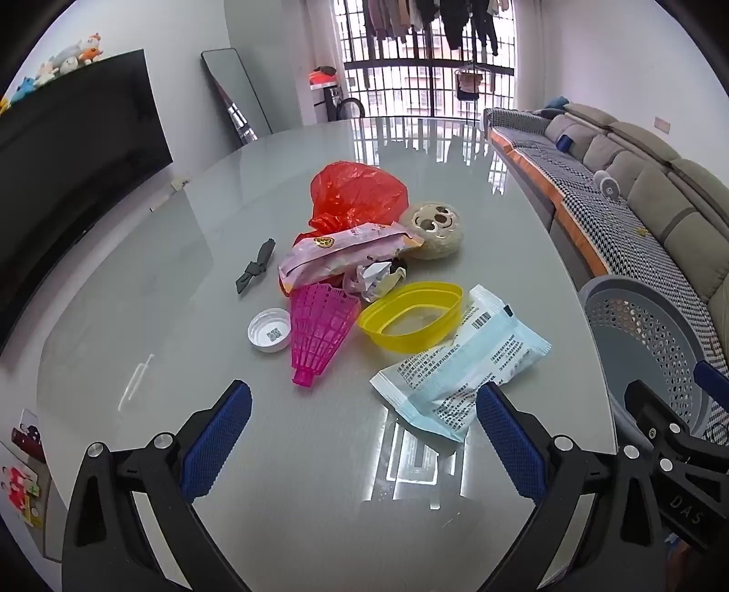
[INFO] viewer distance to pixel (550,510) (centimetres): 4.0
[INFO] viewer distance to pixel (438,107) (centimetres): 301.0
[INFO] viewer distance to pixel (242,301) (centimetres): 26.6
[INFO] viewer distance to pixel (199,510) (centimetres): 12.9
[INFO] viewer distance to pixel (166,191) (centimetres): 125.5
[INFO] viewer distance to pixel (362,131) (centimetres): 74.0
